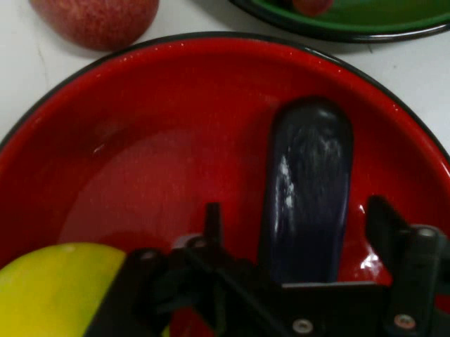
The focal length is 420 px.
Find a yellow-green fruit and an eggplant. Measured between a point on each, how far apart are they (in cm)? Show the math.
Yellow-green fruit: at (57, 288), depth ~ 15.9 cm
Eggplant: at (309, 190), depth ~ 17.9 cm
Difference across the image ~ 10.3 cm
Depth difference = 17.9 - 15.9 = 2.0 cm
Distance = sqrt(difference across the image**2 + depth difference**2) = sqrt(10.3**2 + 2.0**2) = 10.5 cm
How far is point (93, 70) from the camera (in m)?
0.193
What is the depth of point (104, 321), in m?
0.105
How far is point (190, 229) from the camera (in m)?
0.216
